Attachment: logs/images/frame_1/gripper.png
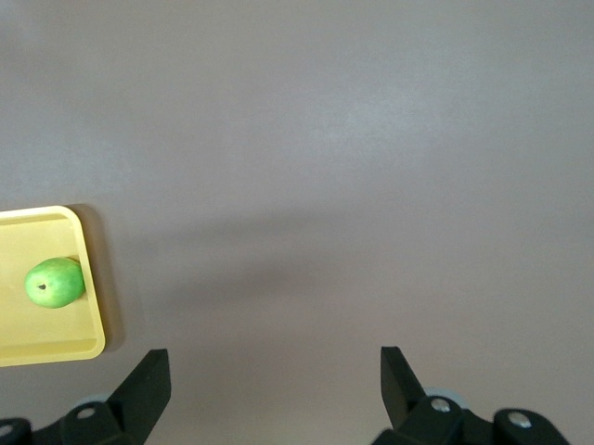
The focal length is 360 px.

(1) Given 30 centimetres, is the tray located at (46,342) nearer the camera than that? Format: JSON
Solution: {"estimate": false}
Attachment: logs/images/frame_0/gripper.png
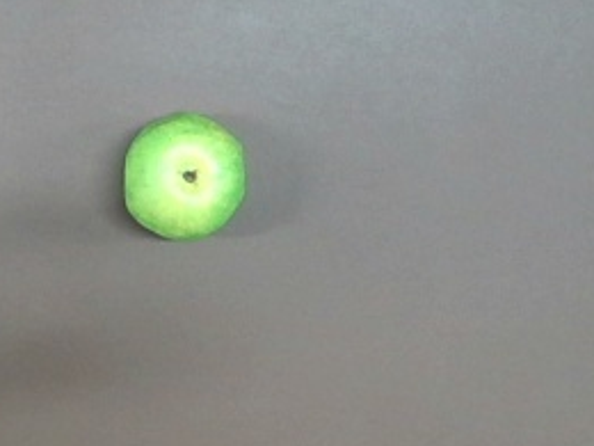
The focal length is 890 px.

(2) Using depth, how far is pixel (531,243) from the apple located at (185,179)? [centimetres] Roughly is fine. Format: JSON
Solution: {"estimate_cm": 25}
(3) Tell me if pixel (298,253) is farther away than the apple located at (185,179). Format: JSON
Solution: {"estimate": true}
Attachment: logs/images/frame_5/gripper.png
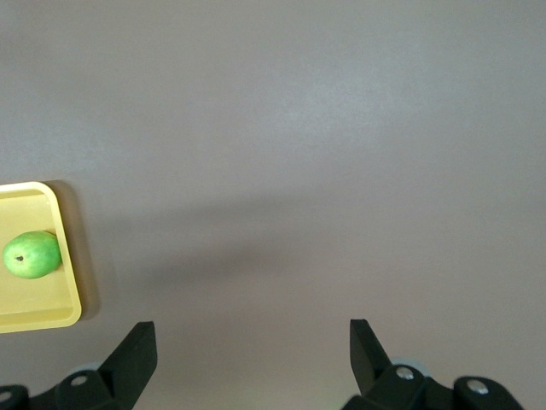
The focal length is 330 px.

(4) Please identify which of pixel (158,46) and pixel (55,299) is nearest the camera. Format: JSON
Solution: {"estimate": "pixel (158,46)"}
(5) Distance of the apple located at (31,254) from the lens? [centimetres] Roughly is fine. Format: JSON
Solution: {"estimate_cm": 53}
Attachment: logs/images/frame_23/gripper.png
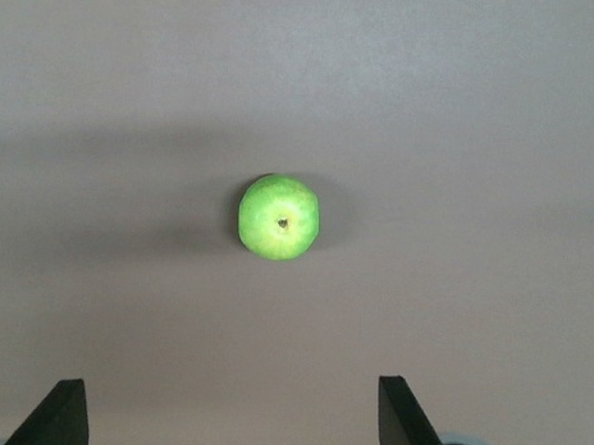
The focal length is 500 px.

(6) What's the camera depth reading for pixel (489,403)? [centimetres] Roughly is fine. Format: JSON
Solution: {"estimate_cm": 58}
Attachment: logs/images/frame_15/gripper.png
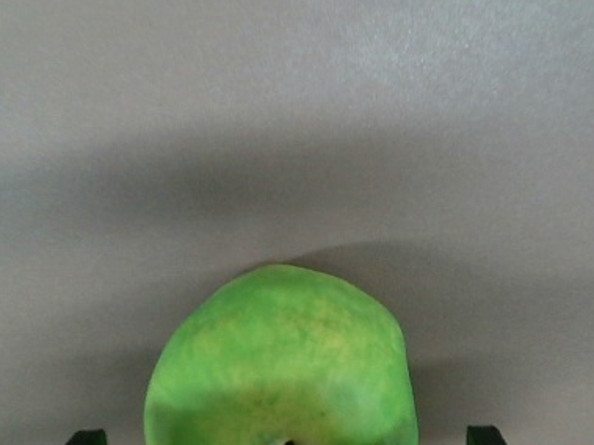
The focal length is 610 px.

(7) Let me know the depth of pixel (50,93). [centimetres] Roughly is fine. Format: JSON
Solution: {"estimate_cm": 20}
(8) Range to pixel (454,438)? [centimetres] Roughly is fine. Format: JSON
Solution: {"estimate_cm": 21}
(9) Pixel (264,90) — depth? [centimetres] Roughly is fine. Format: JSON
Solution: {"estimate_cm": 20}
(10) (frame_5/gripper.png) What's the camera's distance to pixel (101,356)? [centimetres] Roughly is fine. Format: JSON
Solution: {"estimate_cm": 63}
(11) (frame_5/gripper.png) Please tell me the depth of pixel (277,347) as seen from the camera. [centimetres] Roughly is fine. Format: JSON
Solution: {"estimate_cm": 61}
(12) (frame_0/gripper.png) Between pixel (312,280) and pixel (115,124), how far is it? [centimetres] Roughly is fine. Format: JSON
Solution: {"estimate_cm": 17}
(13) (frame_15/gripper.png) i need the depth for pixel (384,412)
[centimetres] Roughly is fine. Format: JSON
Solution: {"estimate_cm": 15}
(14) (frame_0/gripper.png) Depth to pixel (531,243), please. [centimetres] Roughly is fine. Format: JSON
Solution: {"estimate_cm": 62}
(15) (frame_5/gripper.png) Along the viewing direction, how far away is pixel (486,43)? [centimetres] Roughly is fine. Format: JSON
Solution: {"estimate_cm": 51}
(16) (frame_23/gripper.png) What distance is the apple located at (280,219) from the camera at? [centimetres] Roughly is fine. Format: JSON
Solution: {"estimate_cm": 44}
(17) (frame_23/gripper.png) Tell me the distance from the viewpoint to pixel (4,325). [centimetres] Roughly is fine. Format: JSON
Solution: {"estimate_cm": 51}
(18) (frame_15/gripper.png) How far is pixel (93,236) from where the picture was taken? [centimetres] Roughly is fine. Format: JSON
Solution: {"estimate_cm": 21}
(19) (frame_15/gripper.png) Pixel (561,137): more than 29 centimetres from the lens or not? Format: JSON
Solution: {"estimate": false}
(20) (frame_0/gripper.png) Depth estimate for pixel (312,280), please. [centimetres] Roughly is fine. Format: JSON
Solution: {"estimate_cm": 61}
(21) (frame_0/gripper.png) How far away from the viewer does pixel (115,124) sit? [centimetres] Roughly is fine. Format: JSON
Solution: {"estimate_cm": 57}
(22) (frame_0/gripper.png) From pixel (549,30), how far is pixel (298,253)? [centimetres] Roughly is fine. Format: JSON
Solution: {"estimate_cm": 22}
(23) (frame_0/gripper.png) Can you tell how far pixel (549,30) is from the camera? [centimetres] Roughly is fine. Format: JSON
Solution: {"estimate_cm": 60}
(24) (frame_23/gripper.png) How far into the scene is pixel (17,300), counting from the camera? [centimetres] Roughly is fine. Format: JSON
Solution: {"estimate_cm": 51}
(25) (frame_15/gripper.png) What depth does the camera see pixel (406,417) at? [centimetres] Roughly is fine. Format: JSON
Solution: {"estimate_cm": 16}
